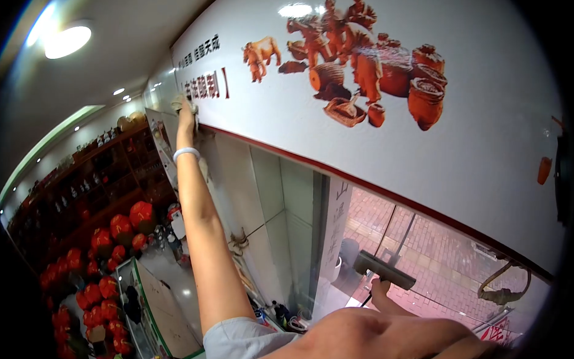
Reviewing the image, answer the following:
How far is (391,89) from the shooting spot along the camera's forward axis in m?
0.113

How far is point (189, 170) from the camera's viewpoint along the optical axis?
315mm

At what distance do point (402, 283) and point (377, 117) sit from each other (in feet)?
1.789

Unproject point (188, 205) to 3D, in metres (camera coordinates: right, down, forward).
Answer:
(-0.164, 0.044, 0.281)

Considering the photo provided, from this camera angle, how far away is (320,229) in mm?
887

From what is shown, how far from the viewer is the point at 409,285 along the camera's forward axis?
0.405 m

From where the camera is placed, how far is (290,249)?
117.4 cm

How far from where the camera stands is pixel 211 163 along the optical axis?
604 mm

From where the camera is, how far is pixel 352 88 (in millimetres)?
134

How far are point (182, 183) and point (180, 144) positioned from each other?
0.108 metres

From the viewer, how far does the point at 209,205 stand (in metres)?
0.304

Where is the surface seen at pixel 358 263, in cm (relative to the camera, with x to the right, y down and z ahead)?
(23.2, 26.9, 53.0)

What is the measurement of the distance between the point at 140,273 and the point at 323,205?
208.7 centimetres

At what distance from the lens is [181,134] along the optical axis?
0.368 m

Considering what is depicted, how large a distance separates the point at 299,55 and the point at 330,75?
1.51 inches

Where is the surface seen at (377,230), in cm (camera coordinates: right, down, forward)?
(161.7, 91.6, 299.7)

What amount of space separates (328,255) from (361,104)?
1.148 meters
